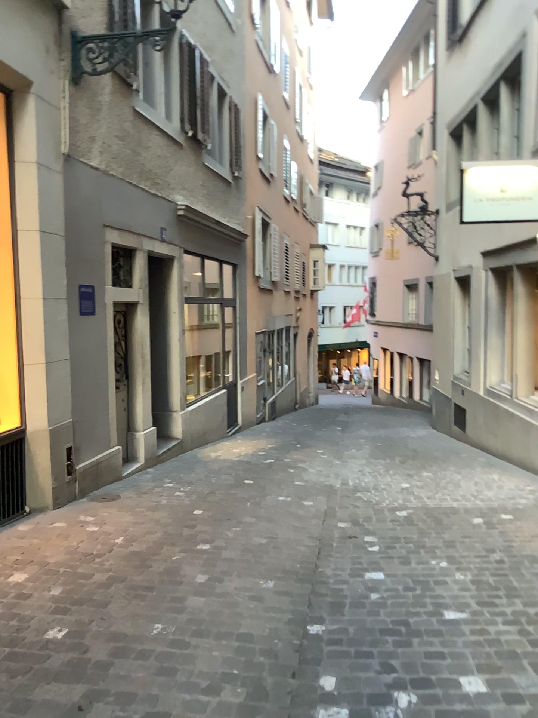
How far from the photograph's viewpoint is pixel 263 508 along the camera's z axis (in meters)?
4.98

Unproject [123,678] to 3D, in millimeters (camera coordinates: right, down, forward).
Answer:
(-581, 1315, 2385)

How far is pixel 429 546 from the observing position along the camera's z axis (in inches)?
158

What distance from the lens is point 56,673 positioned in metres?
2.41

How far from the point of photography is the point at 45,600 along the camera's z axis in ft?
10.1

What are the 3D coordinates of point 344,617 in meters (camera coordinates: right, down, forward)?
(0.39, 1.34, 2.99)

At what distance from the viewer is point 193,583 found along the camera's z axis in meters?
3.34

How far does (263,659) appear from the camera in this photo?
2.57 m

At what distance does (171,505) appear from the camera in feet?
16.2

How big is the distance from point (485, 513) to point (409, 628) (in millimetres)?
2178

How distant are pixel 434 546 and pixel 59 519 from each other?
2.75m

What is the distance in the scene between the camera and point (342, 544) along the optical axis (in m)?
4.11

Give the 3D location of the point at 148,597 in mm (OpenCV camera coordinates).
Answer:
(-631, 1302, 3141)

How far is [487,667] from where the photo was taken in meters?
2.50
